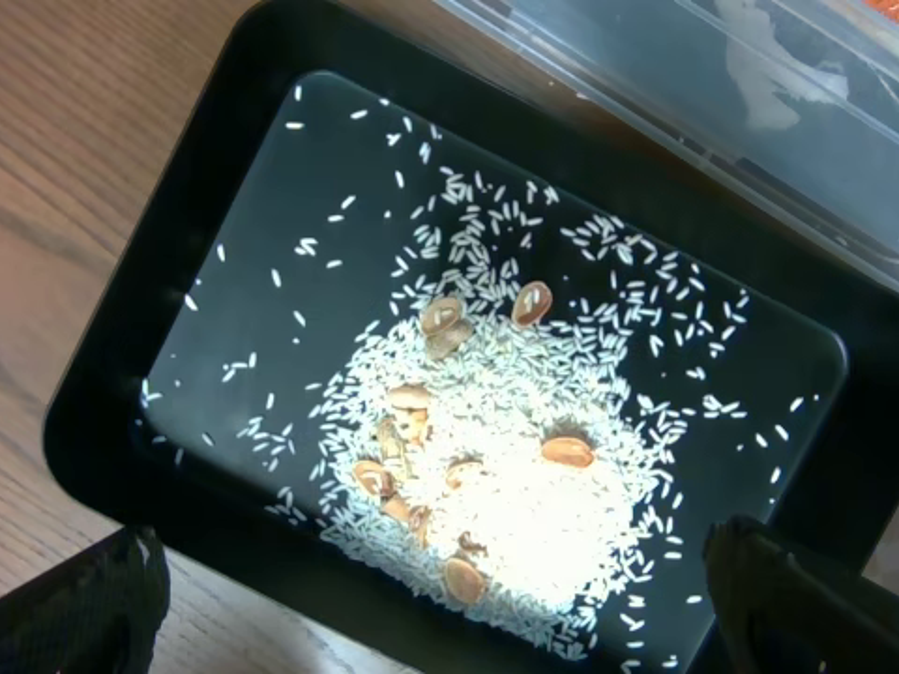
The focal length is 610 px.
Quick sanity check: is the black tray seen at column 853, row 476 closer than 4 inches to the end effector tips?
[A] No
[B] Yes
[A]
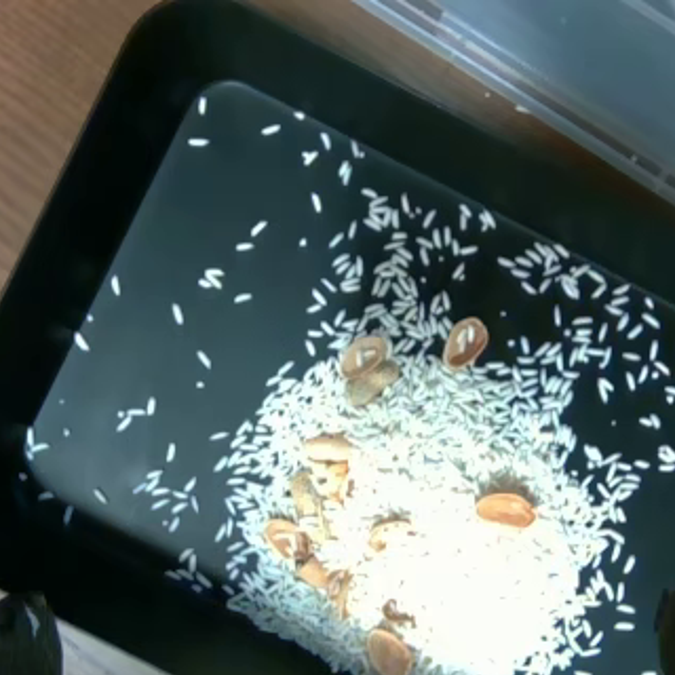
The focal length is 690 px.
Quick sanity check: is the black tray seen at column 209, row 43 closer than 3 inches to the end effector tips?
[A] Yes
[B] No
[B]
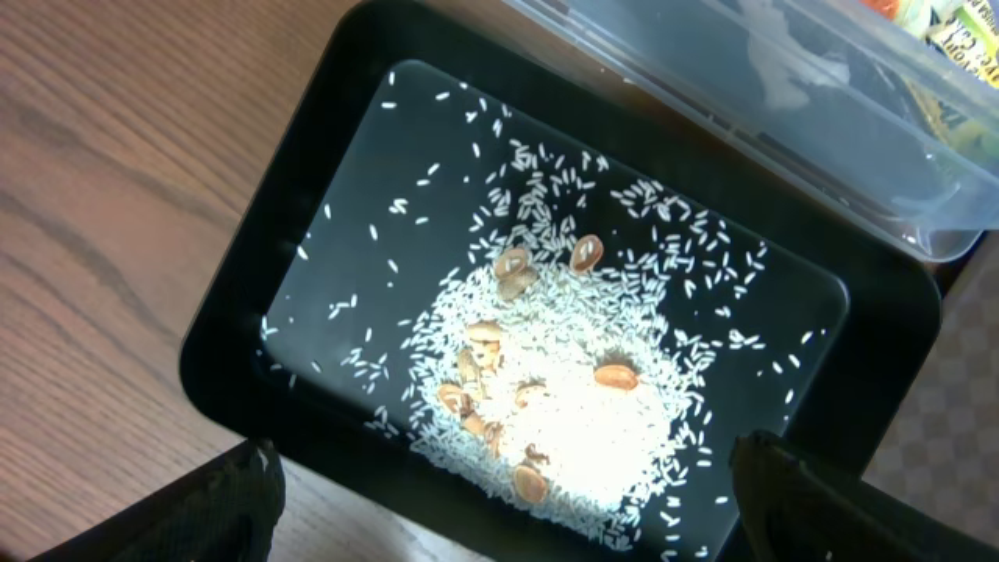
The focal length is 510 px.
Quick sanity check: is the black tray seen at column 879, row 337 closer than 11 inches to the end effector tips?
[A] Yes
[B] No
[A]
